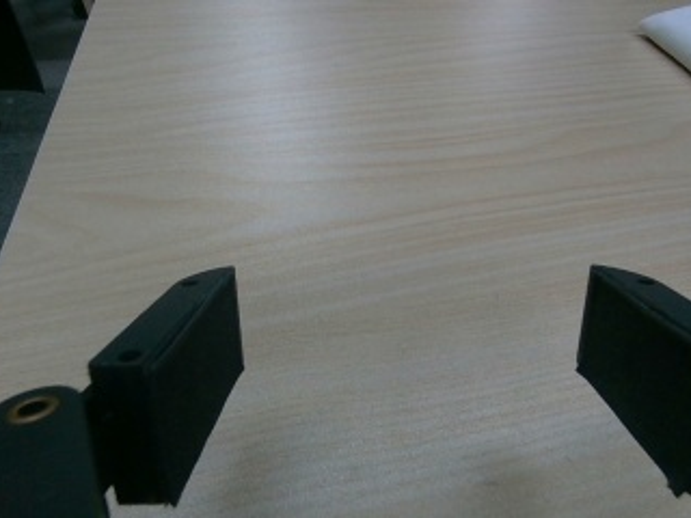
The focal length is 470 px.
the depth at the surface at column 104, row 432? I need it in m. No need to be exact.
That's 0.07 m.
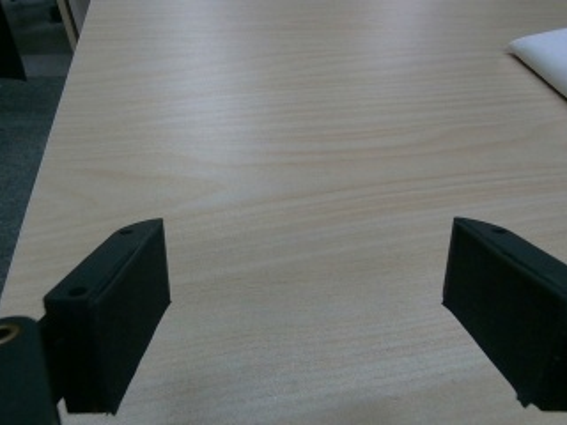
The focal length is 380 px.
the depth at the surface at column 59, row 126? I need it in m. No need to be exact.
That's 0.20 m.
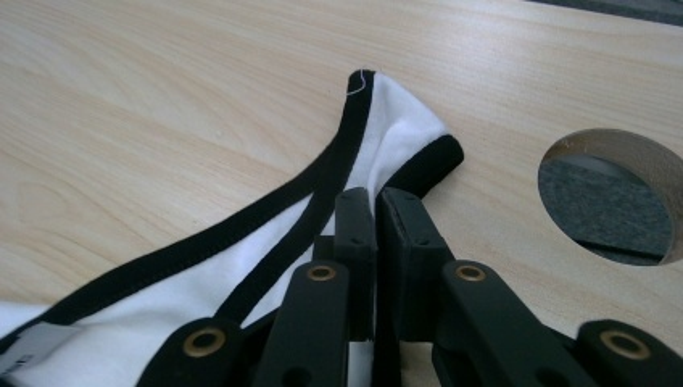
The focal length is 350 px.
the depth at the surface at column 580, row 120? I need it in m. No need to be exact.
That's 0.13 m.
